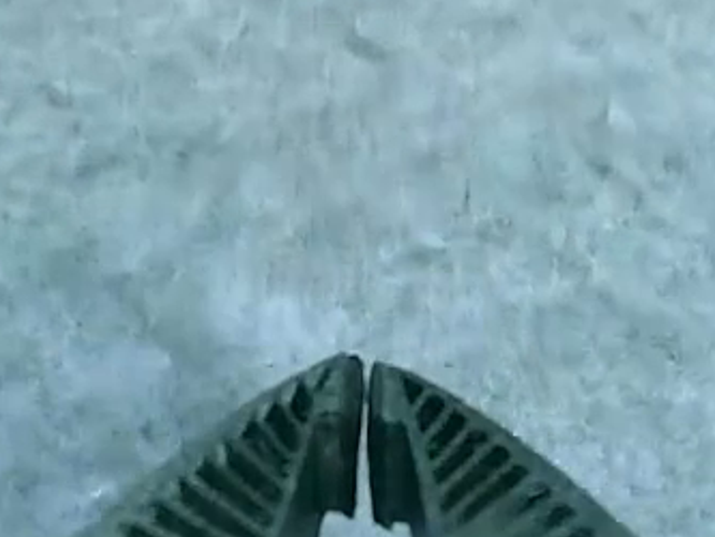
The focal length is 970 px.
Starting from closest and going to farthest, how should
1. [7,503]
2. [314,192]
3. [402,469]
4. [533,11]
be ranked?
[402,469]
[7,503]
[314,192]
[533,11]

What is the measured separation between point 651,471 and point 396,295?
0.186 ft

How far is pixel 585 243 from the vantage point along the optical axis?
192 mm

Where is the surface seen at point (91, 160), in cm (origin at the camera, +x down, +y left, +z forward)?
(-2.2, 5.4, 20.2)

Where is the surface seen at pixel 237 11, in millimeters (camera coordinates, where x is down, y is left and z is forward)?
(-58, 27, 218)

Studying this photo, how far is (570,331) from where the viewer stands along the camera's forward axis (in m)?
0.184

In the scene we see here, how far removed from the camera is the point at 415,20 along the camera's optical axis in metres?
0.216

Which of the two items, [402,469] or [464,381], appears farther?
[464,381]

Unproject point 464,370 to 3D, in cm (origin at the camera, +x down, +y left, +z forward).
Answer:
(1.9, -2.0, 18.1)

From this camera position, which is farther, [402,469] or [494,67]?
[494,67]

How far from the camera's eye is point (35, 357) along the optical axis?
18.4 cm

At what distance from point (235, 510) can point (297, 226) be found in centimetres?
10.0

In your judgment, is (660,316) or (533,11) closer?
(660,316)

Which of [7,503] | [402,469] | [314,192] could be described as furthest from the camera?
[314,192]

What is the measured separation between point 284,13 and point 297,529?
142 millimetres

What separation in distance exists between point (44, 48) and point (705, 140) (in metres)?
0.145

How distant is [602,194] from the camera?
197 mm

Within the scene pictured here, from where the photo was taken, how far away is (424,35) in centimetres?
21.5

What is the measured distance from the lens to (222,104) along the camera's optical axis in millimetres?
207

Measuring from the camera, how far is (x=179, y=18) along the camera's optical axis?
21.7 centimetres

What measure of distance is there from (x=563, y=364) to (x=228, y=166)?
3.09 inches

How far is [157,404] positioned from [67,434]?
16 mm

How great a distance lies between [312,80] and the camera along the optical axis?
210mm
